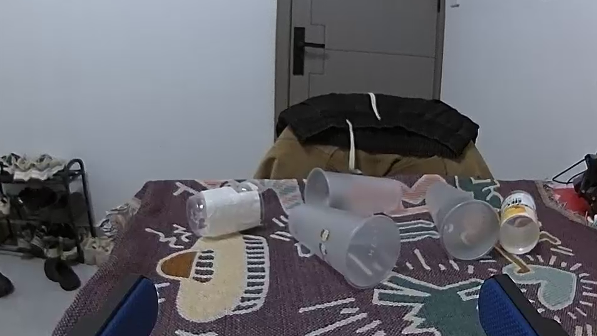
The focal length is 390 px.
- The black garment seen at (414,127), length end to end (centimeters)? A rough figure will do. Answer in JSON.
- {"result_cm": 49}
